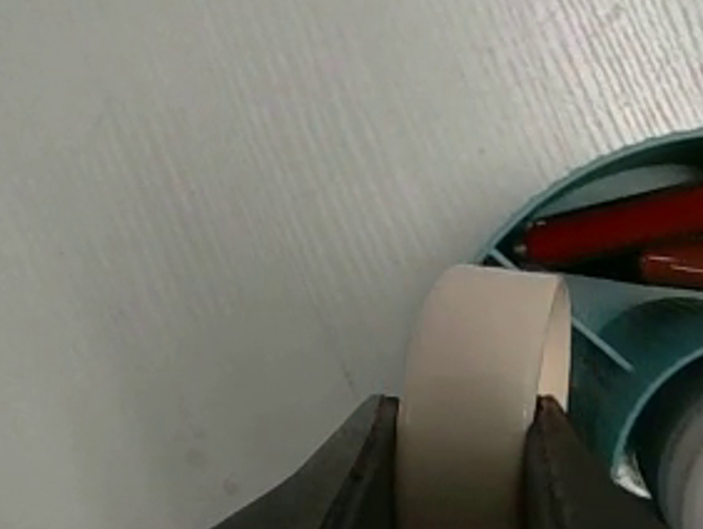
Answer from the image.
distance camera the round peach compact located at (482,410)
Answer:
128 mm
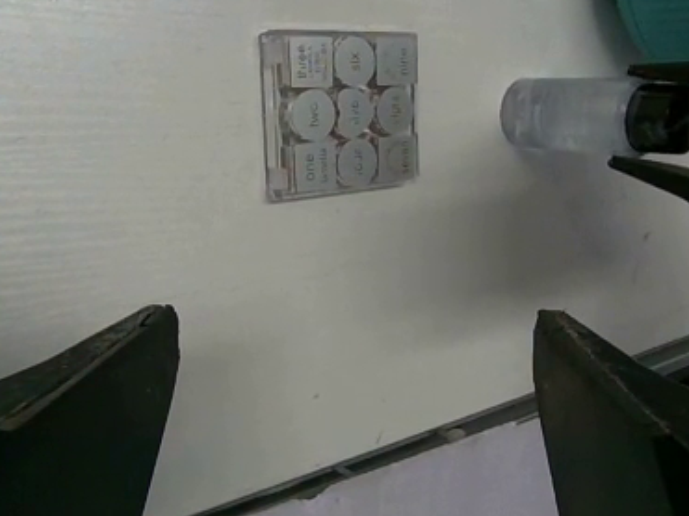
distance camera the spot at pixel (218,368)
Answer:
296 mm
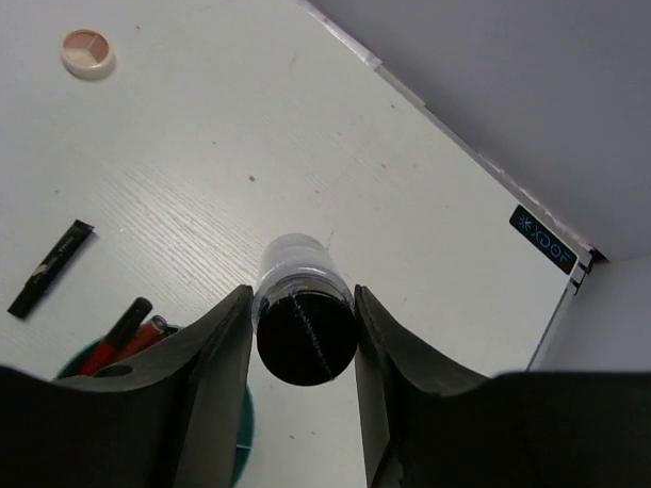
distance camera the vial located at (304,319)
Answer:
124 mm
